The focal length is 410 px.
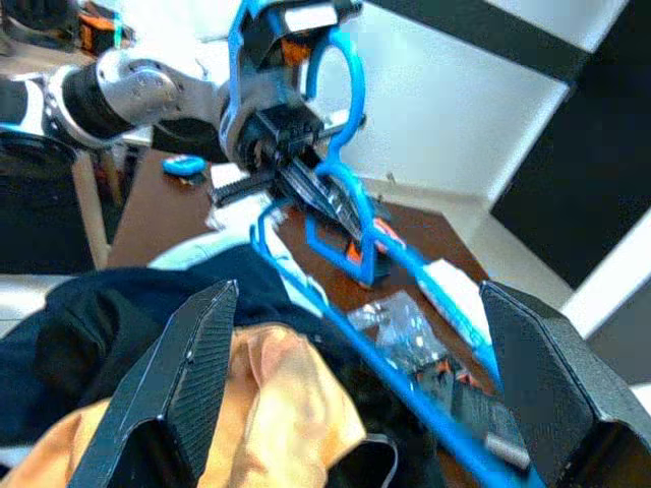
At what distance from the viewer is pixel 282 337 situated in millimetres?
289

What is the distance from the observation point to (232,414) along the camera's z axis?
0.895 ft

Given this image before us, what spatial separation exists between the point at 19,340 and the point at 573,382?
15.32 inches

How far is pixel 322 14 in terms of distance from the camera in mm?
206

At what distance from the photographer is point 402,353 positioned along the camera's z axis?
50.2 centimetres

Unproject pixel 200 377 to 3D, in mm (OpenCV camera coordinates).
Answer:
(-25, 27, 81)

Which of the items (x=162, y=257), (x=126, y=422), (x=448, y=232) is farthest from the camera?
(x=448, y=232)

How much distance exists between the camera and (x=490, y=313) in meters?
0.11

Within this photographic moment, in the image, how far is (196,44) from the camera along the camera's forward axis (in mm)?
298

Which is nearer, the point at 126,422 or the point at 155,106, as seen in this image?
the point at 126,422

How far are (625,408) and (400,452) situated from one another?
0.25 metres

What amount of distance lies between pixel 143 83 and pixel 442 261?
0.57 m

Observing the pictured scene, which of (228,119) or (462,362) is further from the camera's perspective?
(462,362)

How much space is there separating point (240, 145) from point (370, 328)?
34.1cm

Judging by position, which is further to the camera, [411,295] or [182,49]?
[411,295]

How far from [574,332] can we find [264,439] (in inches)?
7.19

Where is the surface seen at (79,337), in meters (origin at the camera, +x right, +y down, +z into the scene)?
(-0.164, 0.066, 0.274)

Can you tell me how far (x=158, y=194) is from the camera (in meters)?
0.64

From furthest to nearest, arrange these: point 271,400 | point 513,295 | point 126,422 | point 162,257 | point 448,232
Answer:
1. point 448,232
2. point 162,257
3. point 271,400
4. point 513,295
5. point 126,422

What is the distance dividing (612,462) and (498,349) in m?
0.04

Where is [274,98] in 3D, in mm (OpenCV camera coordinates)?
(-31, -85, 249)

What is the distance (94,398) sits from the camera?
26.3 centimetres

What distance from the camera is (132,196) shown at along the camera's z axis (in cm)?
61.0
